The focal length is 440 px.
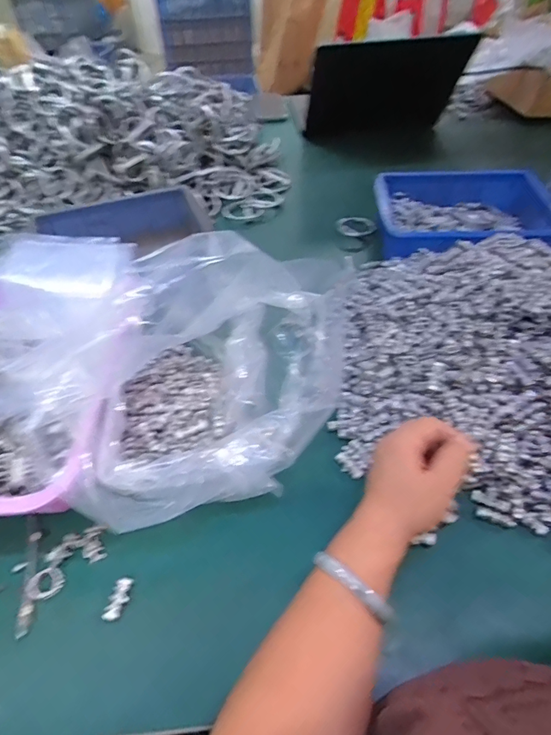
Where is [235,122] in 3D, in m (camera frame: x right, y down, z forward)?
(-0.070, -0.425, 0.757)

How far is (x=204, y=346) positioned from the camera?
0.534 metres

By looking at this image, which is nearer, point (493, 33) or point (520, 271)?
point (520, 271)

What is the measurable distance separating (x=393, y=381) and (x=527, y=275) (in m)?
0.200

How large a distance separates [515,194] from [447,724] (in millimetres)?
684

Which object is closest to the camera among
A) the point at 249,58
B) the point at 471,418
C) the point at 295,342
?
the point at 471,418

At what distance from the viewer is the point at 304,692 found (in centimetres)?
28.0

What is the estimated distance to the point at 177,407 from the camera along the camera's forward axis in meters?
0.426

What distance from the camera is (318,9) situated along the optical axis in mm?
2174

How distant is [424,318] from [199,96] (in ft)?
1.898

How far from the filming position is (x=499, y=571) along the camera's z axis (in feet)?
1.266

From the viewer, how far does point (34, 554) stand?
0.387 meters

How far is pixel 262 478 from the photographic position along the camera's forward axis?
0.399 metres

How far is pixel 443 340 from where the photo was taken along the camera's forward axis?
17.91 inches

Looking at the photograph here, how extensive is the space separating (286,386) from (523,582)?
10.93 inches

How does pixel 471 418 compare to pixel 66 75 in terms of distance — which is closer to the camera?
pixel 471 418

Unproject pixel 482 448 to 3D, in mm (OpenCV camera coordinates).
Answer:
(199, 77, 418)

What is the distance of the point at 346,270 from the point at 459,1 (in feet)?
6.491

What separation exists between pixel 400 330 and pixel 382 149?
82.4 centimetres

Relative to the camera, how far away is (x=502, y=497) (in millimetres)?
405

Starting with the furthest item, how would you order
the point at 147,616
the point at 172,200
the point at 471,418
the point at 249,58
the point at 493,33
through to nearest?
the point at 249,58 → the point at 493,33 → the point at 172,200 → the point at 471,418 → the point at 147,616

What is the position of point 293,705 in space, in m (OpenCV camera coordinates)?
(0.011, 0.212, 0.274)
